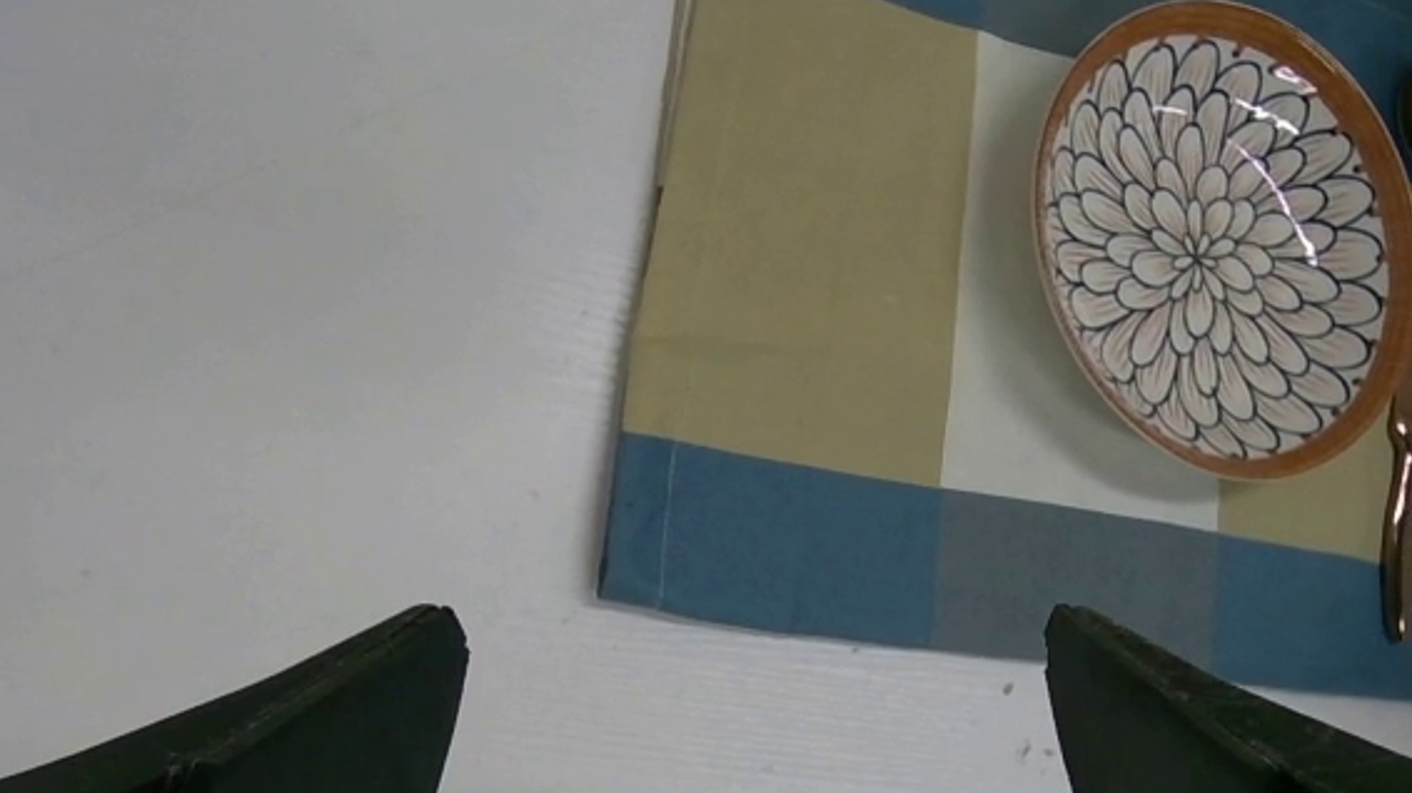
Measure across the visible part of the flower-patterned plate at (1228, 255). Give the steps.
True span ≈ 20.4 cm
Opposite edges: (1194, 2), (1262, 478)
Span in the image = √((1262 - 1194)² + (478 - 2)²) = 481 px
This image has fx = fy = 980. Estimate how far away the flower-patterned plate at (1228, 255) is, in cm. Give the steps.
Depth = focal length × true span / span in the image = 980 × 20.4 / 481 = 41.6 cm
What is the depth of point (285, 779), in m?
0.10
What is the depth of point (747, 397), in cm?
36.8
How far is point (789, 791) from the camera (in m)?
0.37
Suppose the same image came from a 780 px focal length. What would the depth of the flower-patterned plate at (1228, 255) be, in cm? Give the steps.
Depth = focal length × true span / span in the image = 780 × 20.4 / 481 = 33.1 cm
